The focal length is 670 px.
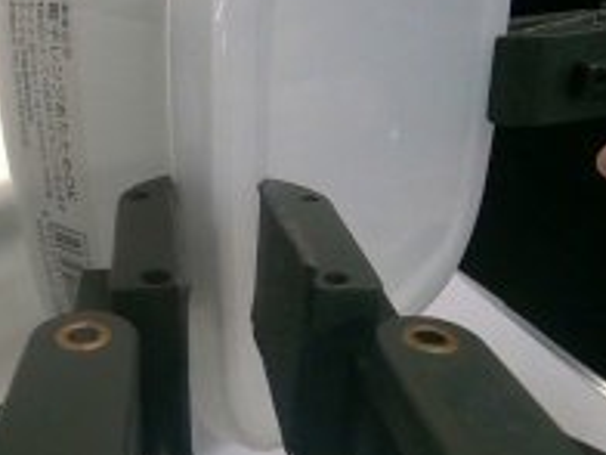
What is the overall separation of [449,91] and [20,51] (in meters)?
0.111

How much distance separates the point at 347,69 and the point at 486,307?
459 mm

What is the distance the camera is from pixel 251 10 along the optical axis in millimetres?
113

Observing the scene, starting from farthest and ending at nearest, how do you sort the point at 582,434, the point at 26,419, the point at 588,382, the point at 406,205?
the point at 588,382 > the point at 582,434 > the point at 406,205 > the point at 26,419

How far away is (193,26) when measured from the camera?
10.7 centimetres

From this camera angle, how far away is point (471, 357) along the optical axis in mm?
77

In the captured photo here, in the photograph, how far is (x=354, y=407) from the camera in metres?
0.086

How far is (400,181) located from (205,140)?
0.085 m

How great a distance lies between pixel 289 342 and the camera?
0.089 metres

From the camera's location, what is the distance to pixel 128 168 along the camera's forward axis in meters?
0.137

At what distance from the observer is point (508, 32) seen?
19.7cm

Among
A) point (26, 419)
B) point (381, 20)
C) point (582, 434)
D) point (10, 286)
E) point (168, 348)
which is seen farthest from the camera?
point (582, 434)

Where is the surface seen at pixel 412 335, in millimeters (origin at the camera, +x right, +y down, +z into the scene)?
(12, 12, 80)

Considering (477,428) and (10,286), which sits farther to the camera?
(10,286)

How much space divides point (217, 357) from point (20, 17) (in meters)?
0.090

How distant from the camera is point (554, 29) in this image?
19.4cm

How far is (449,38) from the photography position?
182mm

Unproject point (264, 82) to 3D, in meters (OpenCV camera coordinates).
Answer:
(-0.007, -0.026, 0.122)

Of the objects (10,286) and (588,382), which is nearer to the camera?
(10,286)

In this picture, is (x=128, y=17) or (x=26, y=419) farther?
(x=128, y=17)

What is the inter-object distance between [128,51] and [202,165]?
30mm

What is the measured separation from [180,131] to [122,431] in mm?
67

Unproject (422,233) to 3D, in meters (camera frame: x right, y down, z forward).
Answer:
(0.032, 0.002, 0.198)
